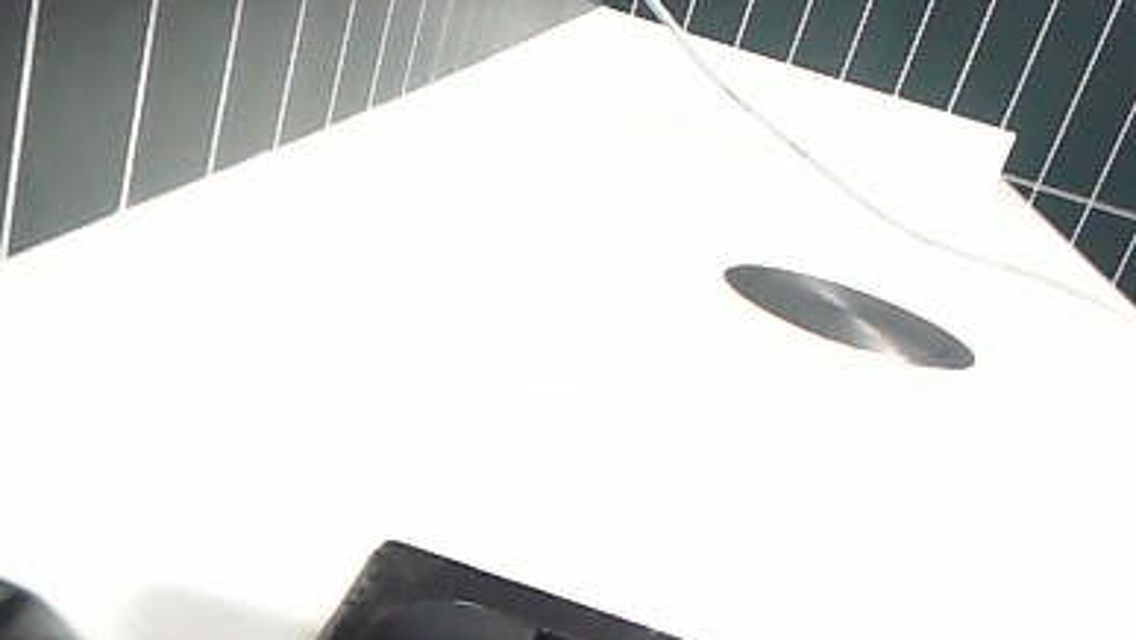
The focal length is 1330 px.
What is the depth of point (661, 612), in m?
0.427
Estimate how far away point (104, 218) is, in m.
0.431
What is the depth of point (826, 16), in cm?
176.7
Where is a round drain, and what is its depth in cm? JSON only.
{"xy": [843, 315], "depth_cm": 85.8}
